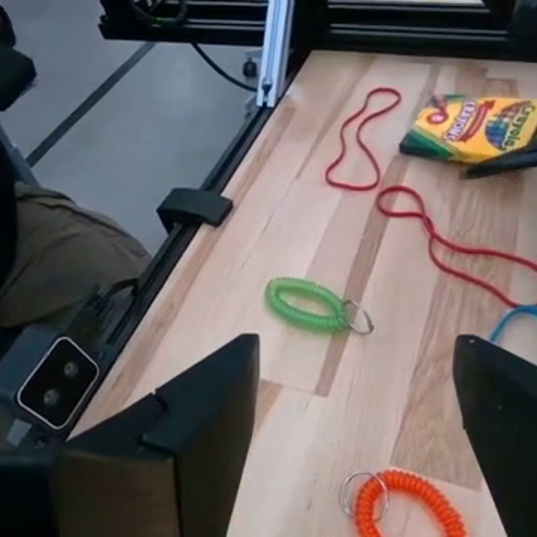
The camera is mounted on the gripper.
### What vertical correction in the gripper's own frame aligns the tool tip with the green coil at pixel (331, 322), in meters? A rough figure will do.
0.08 meters down

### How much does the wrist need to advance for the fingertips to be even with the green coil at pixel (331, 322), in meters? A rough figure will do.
0.18 meters

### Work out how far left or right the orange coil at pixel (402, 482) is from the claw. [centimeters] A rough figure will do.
4 centimeters right

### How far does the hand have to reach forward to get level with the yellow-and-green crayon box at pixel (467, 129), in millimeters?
310 millimeters

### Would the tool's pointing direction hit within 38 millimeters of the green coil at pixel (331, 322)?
Nope

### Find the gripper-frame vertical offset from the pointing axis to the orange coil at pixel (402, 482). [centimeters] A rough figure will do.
13 centimeters down

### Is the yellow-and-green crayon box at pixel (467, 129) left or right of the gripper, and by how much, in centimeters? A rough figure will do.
12 centimeters right

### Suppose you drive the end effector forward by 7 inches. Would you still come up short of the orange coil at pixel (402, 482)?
Nope

